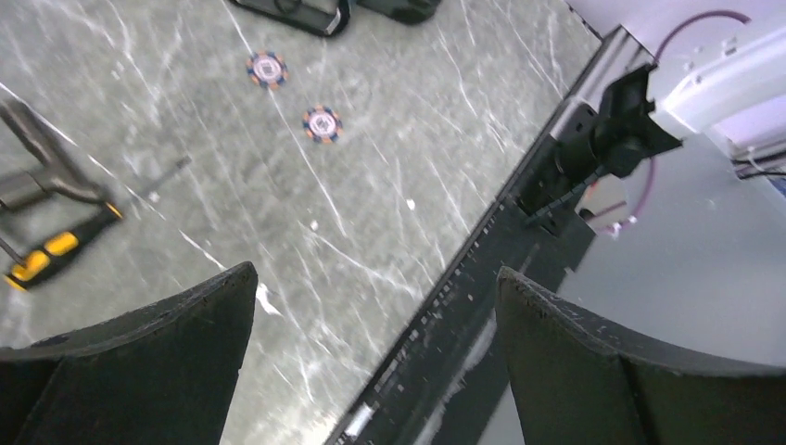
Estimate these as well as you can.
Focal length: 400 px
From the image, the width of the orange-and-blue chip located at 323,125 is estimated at 41 millimeters.
